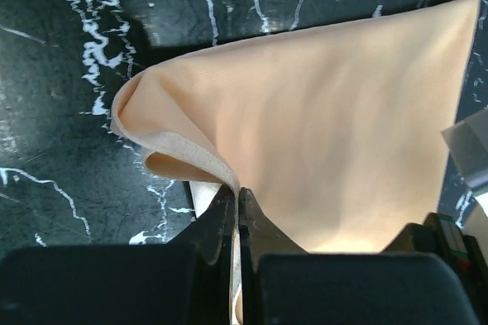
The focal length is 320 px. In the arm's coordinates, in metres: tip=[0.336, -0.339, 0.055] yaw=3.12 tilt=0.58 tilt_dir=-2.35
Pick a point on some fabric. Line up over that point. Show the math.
Fabric: at (322, 118)
Spot straight below the gripper: (210, 159)
Gap right in the picture: about 0.073 m
Gap up in the picture: about 0.015 m
Picture right, in the arm's axes = (cos(yaw), sin(yaw)) = (cos(3.12), sin(3.12)) = (-1.000, 0.022)
Picture up, in the arm's axes = (-sin(yaw), cos(yaw)) = (-0.022, -1.000)
Move = gap right * picture right + gap up * picture up = 0.073 * (-1.000, 0.022) + 0.015 * (-0.022, -1.000) = (-0.073, -0.013) m
New position = tip + move = (0.336, -0.339) + (-0.073, -0.013) = (0.263, -0.352) m
Distance to move = sqrt((-0.073)^2 + (-0.013)^2) = 0.074 m
Already lined up (within 0.02 m)? 0.074 >= 0.02, so no
